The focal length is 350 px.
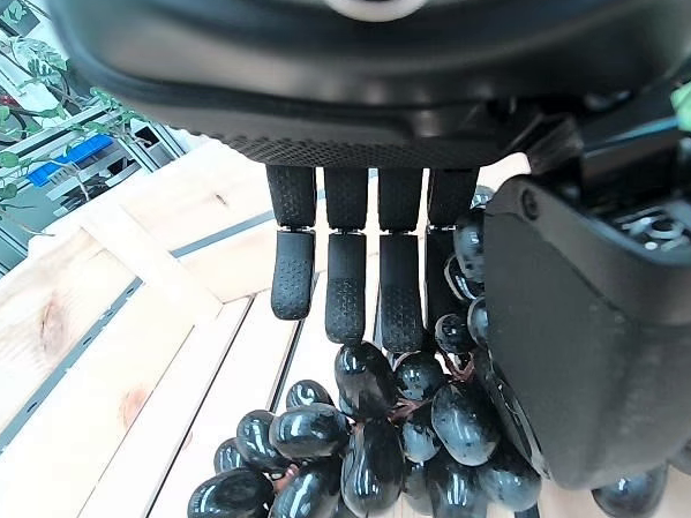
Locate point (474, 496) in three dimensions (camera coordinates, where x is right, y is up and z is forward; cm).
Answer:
(3.6, -6.7, 9.5)

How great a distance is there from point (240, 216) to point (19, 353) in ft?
0.58

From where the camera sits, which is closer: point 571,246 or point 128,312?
point 571,246

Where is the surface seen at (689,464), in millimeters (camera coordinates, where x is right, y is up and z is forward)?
(112, -67, 105)

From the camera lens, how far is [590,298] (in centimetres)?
5.5

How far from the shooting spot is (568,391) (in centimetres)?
6.5

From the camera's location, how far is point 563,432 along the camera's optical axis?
0.07m

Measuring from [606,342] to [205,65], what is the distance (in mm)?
72

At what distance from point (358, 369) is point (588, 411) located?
0.06 meters

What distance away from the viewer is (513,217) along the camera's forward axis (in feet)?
0.23

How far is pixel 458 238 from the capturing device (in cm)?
10.8

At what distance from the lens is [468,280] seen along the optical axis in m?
0.11

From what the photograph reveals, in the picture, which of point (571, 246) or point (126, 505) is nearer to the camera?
point (571, 246)

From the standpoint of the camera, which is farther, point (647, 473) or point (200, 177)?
point (200, 177)

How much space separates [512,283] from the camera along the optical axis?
0.07 metres

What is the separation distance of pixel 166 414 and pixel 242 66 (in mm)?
319

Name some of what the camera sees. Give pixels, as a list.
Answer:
- grapes (369, 457)

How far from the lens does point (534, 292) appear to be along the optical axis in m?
0.07
